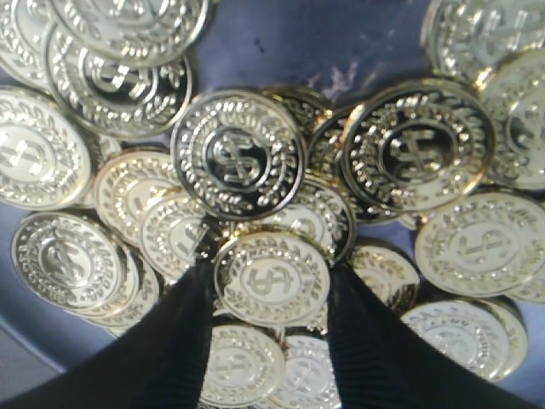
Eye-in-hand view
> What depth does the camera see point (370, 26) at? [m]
0.091 m
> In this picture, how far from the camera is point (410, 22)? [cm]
9.0 cm
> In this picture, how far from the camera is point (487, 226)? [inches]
4.3 in
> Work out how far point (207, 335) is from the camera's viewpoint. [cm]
10.8 cm
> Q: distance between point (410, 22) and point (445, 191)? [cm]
4.1 cm
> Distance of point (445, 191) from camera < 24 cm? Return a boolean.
True
